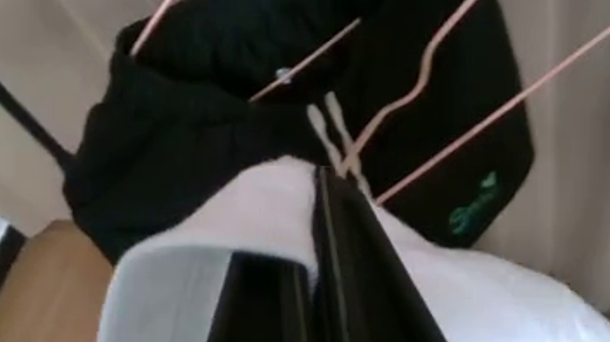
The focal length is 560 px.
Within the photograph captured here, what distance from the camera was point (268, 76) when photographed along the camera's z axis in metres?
0.528

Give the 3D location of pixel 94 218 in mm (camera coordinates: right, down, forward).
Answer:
(-187, 42, 484)

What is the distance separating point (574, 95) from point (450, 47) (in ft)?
1.088

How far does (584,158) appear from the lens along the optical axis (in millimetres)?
913

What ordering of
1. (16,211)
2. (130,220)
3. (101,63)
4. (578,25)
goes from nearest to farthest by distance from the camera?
(130,220) < (578,25) < (101,63) < (16,211)

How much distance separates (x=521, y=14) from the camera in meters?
0.730

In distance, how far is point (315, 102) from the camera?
19.96 inches

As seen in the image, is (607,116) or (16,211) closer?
(607,116)

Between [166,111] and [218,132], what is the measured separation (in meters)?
0.050

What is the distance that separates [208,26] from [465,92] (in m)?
0.301

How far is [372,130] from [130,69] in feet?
0.752

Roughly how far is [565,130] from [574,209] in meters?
0.210

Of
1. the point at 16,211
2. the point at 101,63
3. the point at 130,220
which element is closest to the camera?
the point at 130,220

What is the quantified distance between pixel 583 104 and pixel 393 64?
0.424 meters

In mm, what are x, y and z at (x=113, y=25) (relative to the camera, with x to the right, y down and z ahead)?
(-299, -227, 874)

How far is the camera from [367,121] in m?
0.556

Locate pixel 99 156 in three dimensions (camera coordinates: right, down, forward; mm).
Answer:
(-170, -12, 457)

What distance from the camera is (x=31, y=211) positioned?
1764mm

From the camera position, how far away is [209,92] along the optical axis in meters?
0.456

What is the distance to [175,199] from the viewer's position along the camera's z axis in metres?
0.494

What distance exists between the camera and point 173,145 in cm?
47.0

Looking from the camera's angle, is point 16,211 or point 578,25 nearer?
point 578,25

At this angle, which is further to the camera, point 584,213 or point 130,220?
point 584,213
